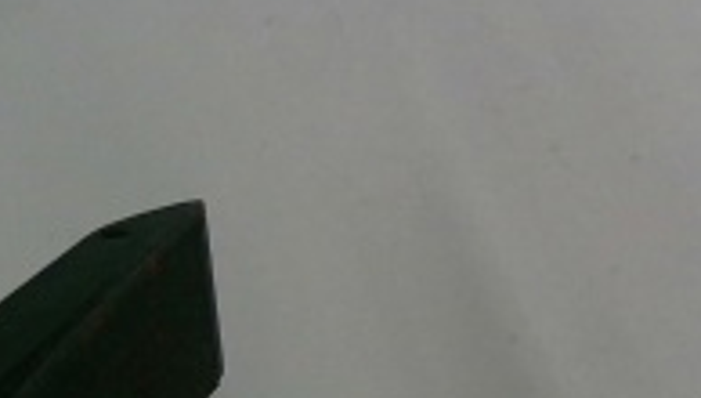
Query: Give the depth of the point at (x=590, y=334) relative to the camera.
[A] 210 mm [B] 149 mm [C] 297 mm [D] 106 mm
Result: [A]
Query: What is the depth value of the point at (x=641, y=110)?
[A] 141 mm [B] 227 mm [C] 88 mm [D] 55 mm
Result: [B]
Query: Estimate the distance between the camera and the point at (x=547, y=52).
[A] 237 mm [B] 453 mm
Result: [A]
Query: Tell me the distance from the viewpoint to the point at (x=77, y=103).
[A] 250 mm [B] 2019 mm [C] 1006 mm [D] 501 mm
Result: [A]
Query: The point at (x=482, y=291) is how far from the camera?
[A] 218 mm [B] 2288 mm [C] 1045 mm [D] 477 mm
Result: [A]
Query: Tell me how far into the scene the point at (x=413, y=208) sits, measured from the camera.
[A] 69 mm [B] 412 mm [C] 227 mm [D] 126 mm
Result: [C]
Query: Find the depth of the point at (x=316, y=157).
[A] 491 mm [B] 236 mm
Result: [B]
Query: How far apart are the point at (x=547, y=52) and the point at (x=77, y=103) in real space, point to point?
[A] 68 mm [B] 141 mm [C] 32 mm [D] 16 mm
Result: [B]
